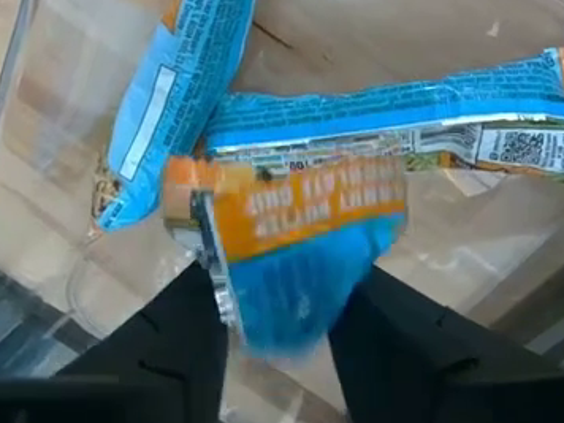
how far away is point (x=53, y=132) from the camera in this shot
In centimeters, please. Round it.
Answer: 21cm.
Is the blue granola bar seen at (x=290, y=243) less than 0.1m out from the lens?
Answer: Yes.
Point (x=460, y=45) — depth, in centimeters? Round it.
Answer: 16cm.
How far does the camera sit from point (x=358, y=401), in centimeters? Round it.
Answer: 9cm.
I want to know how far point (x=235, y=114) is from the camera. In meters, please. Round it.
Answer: 0.17m.
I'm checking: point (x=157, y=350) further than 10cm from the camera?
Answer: No.
